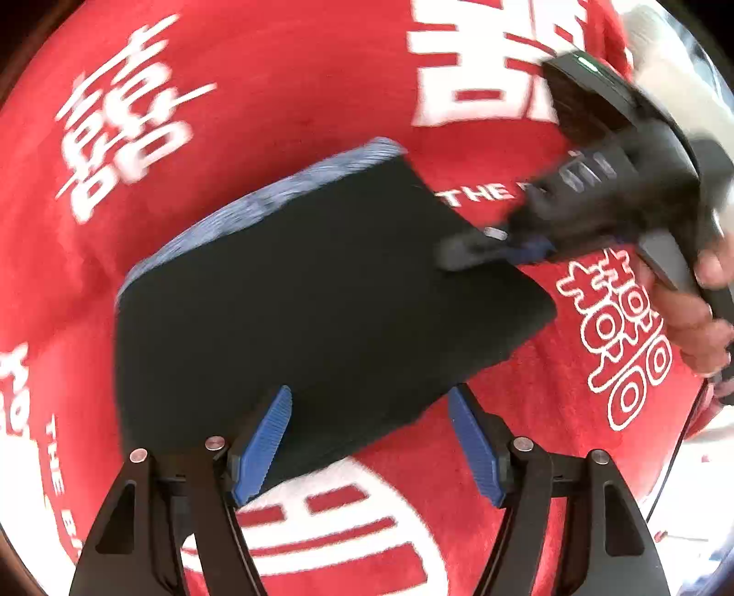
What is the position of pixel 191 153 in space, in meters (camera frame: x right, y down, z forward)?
(-0.151, -0.138, 0.182)

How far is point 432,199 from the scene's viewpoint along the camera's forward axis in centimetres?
19.4

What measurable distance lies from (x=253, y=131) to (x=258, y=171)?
4.4 centimetres

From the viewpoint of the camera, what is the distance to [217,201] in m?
0.24

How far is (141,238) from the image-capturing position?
0.22 meters

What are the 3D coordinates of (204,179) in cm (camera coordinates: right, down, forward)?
(-14.8, -12.4, 20.9)

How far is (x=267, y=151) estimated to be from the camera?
0.22 m

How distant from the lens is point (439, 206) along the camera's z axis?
189 mm

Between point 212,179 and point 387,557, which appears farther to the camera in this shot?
point 212,179

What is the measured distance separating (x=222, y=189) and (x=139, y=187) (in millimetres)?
85

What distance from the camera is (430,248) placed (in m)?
0.17

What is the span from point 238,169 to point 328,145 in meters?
0.09

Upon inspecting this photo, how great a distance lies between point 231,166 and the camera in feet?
0.70

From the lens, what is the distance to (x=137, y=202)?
7.37 inches

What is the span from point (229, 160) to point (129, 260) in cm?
16.4

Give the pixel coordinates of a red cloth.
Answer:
[285, 92]
